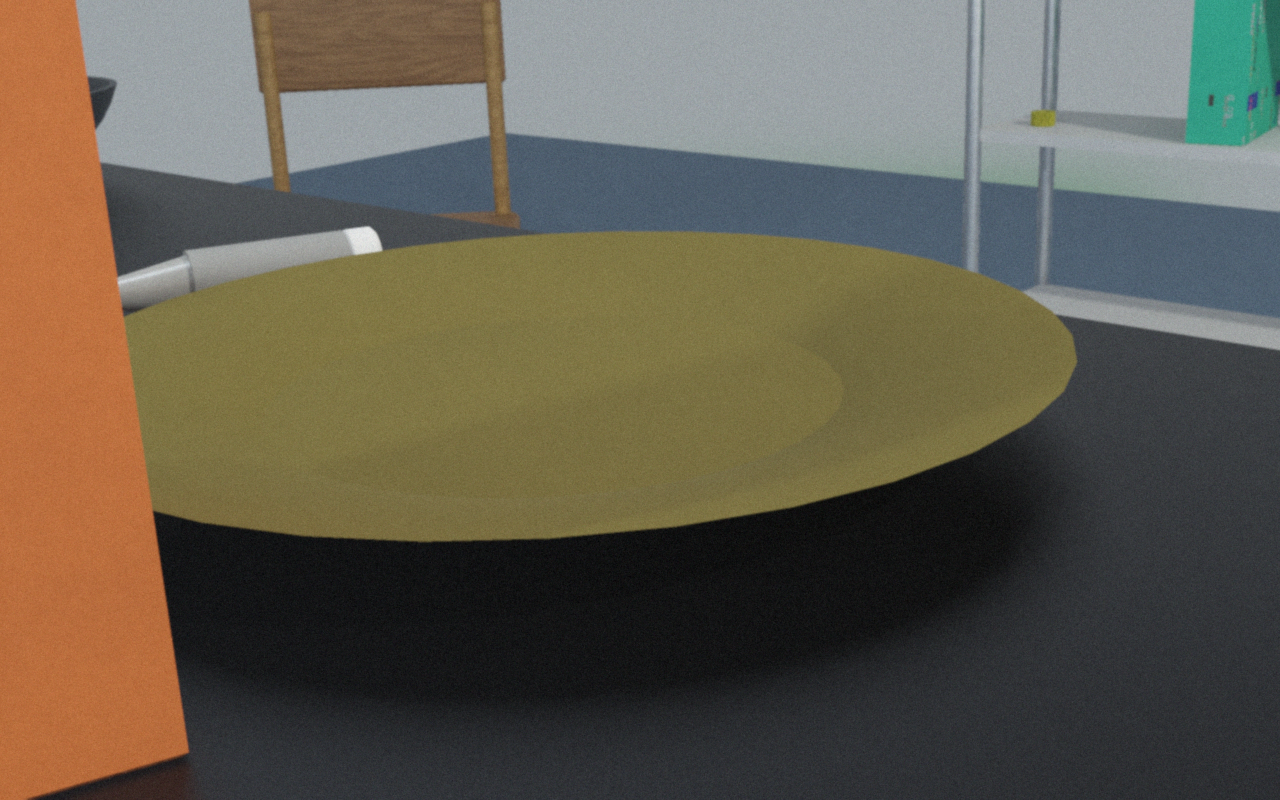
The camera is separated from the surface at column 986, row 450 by 11.7 inches.
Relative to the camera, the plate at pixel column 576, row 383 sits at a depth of 13.1 inches.
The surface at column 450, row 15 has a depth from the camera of 103.8 inches.
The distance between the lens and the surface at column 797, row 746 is 7.8 inches.
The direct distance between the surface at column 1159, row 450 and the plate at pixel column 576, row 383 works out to 4.7 inches.
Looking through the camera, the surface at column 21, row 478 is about 7.2 inches away.
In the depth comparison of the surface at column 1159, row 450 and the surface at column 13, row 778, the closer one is the surface at column 13, row 778.
